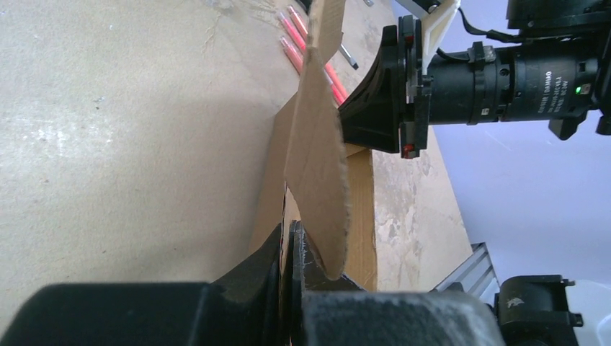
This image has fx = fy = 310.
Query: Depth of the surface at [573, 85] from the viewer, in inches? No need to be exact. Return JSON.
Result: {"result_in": 8}
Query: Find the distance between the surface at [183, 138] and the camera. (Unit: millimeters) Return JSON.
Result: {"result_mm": 231}
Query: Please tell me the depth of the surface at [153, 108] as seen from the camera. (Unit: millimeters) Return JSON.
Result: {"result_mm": 220}
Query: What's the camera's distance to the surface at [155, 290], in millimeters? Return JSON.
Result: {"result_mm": 34}
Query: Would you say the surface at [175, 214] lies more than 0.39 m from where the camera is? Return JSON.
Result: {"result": false}
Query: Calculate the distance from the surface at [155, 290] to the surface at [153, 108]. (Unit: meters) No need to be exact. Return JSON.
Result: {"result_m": 0.22}
